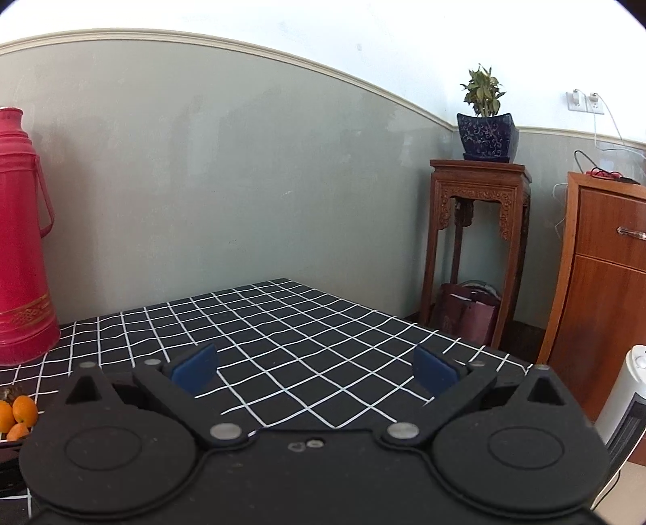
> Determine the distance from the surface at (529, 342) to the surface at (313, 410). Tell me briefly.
The distance is about 106.0 cm.
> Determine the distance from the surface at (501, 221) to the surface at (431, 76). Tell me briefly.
The distance is about 71.6 cm.
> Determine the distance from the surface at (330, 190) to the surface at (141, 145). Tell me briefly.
The distance is about 46.2 cm.
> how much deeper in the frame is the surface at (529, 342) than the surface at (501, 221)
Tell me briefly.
My estimate is 19.2 cm.
